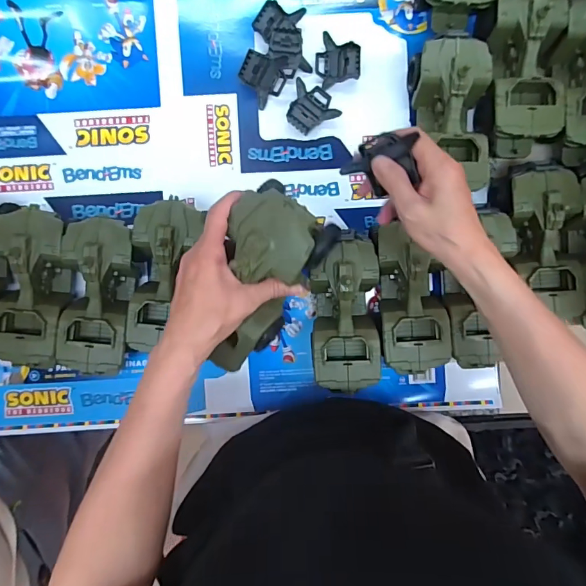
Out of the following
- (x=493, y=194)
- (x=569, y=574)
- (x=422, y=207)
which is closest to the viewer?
(x=569, y=574)

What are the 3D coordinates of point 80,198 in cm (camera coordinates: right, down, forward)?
(-27.7, -12.3, 53.4)

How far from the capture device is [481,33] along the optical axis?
0.479 metres

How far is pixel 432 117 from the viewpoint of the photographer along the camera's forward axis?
0.489 meters

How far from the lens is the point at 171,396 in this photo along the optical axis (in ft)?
1.069

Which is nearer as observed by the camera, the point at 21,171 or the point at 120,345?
the point at 120,345

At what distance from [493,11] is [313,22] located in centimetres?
20.9

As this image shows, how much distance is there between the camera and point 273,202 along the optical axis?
1.061 feet

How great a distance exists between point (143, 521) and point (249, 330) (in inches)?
6.63

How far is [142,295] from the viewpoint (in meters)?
0.479

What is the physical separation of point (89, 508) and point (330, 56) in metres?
0.531

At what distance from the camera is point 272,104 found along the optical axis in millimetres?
512

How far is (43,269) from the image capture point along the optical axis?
488 millimetres

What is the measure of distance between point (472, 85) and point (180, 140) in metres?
0.355

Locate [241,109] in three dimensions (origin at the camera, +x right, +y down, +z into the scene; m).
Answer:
(-0.067, -0.235, 0.517)

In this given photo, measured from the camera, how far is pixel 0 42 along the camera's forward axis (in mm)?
515

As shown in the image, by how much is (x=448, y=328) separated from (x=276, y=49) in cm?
39.2

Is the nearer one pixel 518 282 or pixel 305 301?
pixel 518 282

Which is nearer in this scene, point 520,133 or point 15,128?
point 520,133

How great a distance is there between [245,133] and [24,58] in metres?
0.294

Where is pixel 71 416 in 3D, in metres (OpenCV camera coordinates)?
(-0.292, 0.163, 0.550)

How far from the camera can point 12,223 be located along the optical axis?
0.468 metres

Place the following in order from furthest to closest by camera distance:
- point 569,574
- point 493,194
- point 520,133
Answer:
point 493,194
point 520,133
point 569,574
